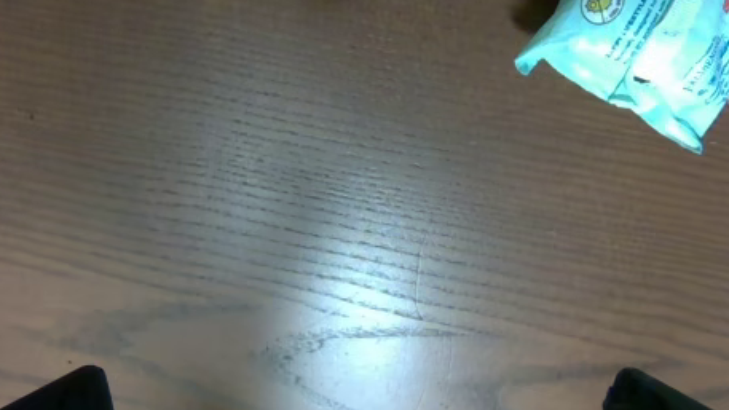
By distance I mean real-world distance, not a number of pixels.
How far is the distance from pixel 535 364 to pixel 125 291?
21.4 cm

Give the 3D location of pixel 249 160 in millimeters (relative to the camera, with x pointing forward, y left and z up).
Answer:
(225, 50, 19)

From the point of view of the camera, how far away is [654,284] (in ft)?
0.822

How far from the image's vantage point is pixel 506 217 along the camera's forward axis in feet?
0.775

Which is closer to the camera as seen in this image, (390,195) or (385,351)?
(390,195)

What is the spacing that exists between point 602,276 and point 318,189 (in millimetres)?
141

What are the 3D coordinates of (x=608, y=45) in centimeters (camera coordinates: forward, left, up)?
(17.3, -8.0, 5.3)

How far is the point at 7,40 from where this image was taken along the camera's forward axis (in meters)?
0.205

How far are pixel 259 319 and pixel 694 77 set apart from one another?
21.2 centimetres

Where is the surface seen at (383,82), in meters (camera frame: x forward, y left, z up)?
(0.211, -0.008, 0.050)

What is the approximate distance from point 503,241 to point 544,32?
3.88 inches

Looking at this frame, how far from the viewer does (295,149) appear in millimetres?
223

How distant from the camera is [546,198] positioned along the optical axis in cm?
23.2

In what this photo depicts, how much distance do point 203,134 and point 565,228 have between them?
16.7cm

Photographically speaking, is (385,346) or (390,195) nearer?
(390,195)

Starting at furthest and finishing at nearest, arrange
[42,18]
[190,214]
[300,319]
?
[300,319]
[190,214]
[42,18]

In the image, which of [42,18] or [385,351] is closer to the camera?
[42,18]

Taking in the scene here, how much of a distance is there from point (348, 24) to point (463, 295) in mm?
137

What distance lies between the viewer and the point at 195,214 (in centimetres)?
23.7

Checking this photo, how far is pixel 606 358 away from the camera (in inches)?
10.60

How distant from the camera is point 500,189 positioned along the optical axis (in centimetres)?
23.1

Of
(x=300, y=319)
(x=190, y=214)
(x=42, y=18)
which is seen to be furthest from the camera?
(x=300, y=319)

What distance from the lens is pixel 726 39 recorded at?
0.175 meters
